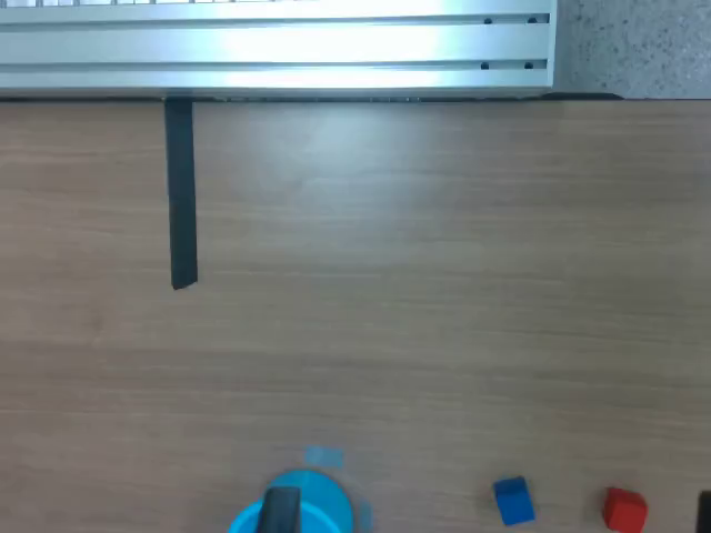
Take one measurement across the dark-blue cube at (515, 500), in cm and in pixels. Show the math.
Physical span ~ 2.5 cm
Edges: (498, 506), (529, 497)
Span in pixels = sqrt((529 - 498)**2 + (506 - 497)**2) = 32 px
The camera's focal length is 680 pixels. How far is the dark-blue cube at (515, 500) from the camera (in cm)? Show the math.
Distance from the camera = focal length * physical span / span in pixels = 680 * 2.5 / 32 = 53.1 cm
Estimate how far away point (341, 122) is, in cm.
54.7
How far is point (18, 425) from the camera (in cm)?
62.2
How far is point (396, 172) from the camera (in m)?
0.546
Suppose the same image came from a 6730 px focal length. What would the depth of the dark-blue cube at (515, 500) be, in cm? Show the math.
Distance from the camera = focal length * physical span / span in pixels = 6730 * 2.5 / 32 = 525.8 cm
